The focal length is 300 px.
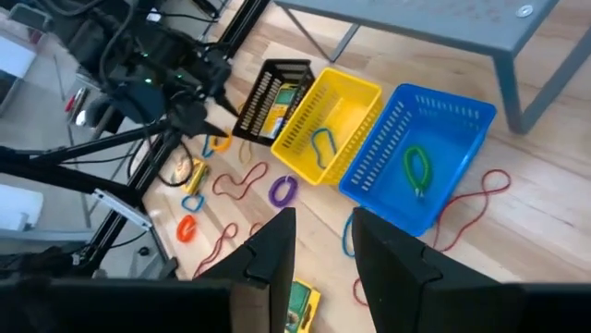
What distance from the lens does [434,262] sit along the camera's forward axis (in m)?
0.065

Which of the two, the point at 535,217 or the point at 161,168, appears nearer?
the point at 535,217

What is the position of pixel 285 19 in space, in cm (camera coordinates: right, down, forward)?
(-2.2, -32.4, 65.6)

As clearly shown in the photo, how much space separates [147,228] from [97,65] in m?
0.398

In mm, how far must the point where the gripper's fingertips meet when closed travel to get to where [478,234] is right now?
280

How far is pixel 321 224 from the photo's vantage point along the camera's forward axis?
0.431m

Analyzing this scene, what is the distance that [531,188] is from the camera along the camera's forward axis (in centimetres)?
30.1

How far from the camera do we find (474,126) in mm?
334

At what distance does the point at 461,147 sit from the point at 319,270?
239mm

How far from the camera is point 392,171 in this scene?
1.281ft

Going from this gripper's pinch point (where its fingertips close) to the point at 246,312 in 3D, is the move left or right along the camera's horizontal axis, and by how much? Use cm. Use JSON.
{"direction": "left", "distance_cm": 1.8}

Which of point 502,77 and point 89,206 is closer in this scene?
point 502,77

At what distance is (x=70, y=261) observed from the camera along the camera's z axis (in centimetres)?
75.9

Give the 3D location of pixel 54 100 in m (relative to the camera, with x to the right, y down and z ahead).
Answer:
(-3.232, -0.902, 3.981)

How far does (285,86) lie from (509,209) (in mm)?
403

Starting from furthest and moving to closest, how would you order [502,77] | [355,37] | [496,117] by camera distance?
[355,37], [496,117], [502,77]

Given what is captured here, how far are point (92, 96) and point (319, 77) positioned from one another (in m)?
0.962

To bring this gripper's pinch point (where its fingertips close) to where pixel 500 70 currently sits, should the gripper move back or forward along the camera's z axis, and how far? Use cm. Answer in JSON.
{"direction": "forward", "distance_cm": 12.8}

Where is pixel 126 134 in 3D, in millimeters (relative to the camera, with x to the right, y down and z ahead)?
(-388, -76, 684)

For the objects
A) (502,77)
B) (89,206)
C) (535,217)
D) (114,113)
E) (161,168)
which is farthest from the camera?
(89,206)

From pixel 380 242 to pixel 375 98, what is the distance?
329 mm

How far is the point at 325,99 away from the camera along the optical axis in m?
0.471

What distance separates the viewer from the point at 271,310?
0.061 metres

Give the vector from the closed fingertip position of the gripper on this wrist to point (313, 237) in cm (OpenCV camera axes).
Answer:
(1.5, 8.1, 32.3)

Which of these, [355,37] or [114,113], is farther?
[114,113]

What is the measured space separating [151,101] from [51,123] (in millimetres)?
4714

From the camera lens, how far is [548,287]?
0.113 feet
